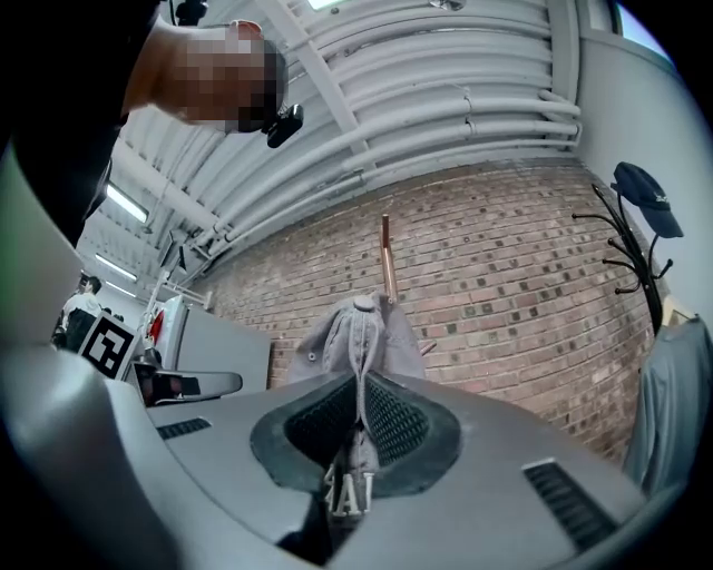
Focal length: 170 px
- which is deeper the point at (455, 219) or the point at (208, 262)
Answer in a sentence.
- Comparing the point at (208, 262) and the point at (455, 219), the more distant object is the point at (208, 262).
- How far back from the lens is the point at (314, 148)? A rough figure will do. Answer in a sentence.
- The camera sees the point at (314, 148) at a depth of 121 centimetres.
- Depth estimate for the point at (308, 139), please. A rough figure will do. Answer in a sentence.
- The point at (308, 139) has a depth from the camera of 113 centimetres.
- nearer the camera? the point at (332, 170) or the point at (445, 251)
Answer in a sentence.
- Of the point at (332, 170) and the point at (445, 251), nearest the camera position is the point at (445, 251).
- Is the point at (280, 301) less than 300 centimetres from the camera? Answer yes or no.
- yes
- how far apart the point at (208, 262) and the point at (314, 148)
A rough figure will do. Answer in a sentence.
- In the real scene, the point at (208, 262) and the point at (314, 148) are separated by 208 centimetres, point to point.
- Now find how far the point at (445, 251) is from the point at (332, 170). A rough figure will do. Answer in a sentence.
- The direct distance between the point at (332, 170) and the point at (445, 251) works out to 93 centimetres.
